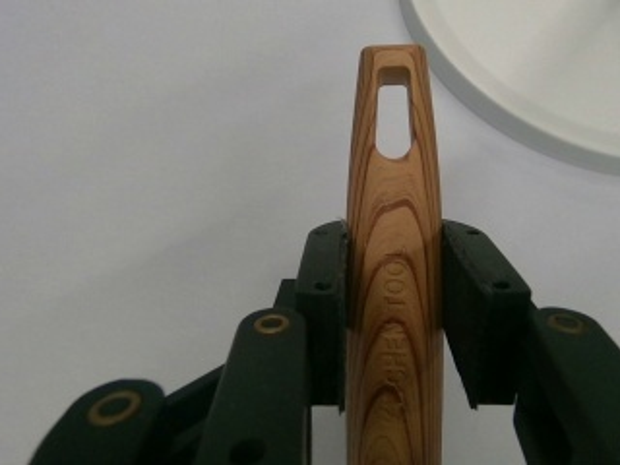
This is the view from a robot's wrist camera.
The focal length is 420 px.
[INFO] true distance the wooden handle at 394,194 to the spot at 186,316 (centimetres): 9
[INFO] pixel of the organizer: Not found
[INFO] line length the spot at 564,115 to the spot at 586,179 (centimetres): 3
[INFO] the spot at 489,26 vs the spot at 433,283 closest: spot at 433,283
